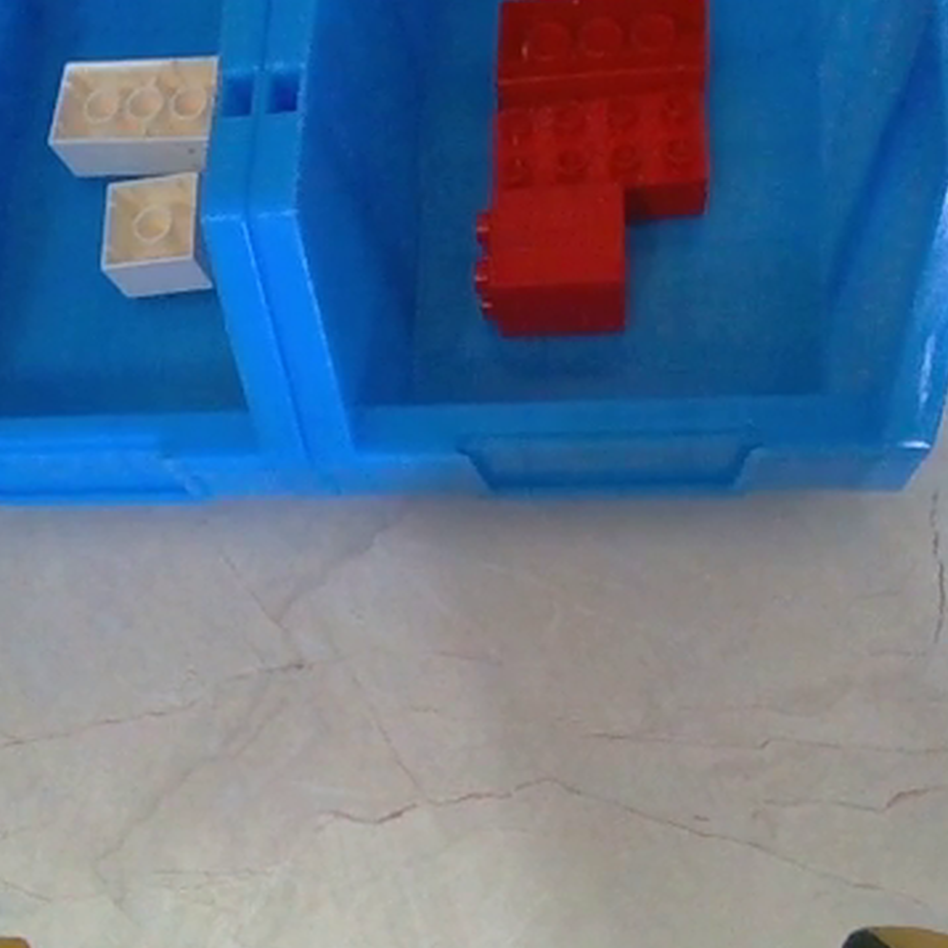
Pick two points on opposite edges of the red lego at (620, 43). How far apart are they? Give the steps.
Real size: about 6.3 cm
Endpoints: (500, 53), (708, 36)
Apparent size = sqrt((708 - 500)^2 + (53 - 36)^2) = 209 px
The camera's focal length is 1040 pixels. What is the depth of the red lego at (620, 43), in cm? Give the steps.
Depth = focal length * real size / apparent size = 1040 * 6.3 / 209 = 31.3 cm
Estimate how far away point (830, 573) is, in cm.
29.3
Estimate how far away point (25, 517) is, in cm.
34.9
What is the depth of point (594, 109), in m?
0.316
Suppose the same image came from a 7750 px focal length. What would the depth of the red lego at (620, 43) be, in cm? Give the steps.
Depth = focal length * real size / apparent size = 7750 * 6.3 / 209 = 233.6 cm
